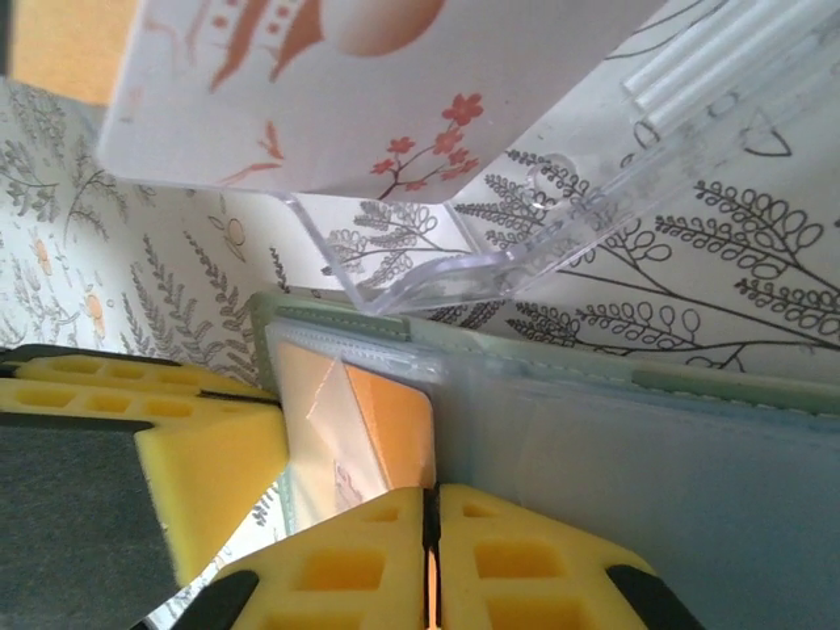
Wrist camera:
Input: Distance from the end of the fingers to the orange-tan credit card at (x=398, y=427), please.
Output: roughly 2 centimeters
